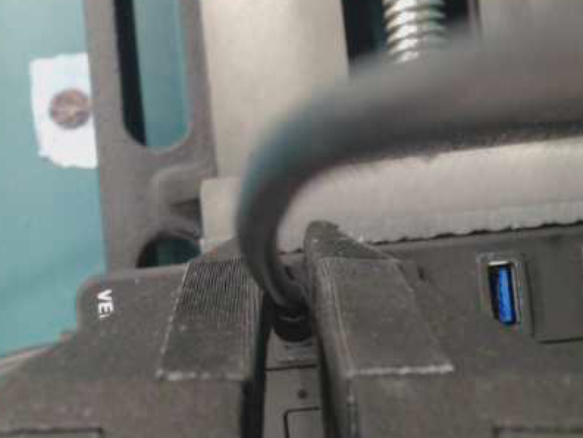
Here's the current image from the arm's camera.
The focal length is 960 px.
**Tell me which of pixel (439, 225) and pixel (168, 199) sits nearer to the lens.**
Pixel (439, 225)

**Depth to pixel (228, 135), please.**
Approx. 22.0 centimeters

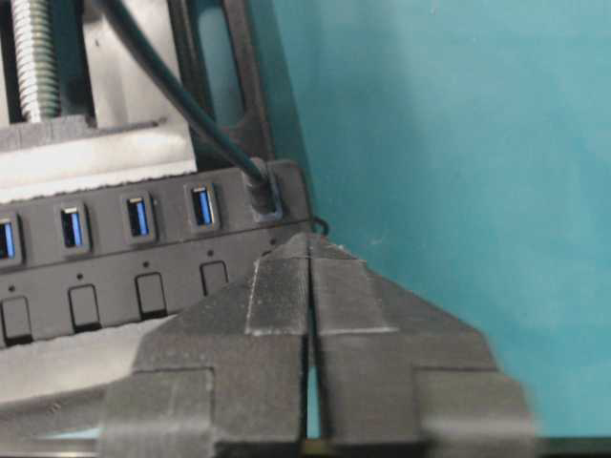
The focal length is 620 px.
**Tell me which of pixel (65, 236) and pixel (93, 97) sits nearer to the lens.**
Pixel (65, 236)

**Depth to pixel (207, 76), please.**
Approx. 27.3 centimeters

